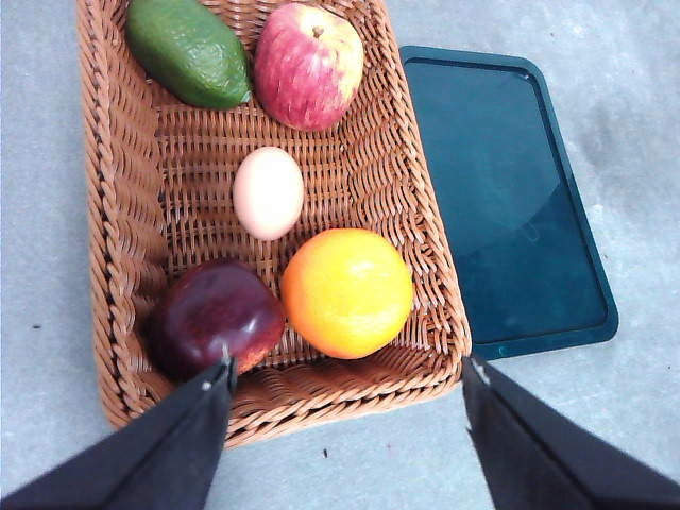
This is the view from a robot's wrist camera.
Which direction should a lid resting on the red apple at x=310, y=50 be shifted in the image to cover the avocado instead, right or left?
left
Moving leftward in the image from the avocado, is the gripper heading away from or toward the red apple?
away from
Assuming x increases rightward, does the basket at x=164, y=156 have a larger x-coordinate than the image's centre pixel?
no
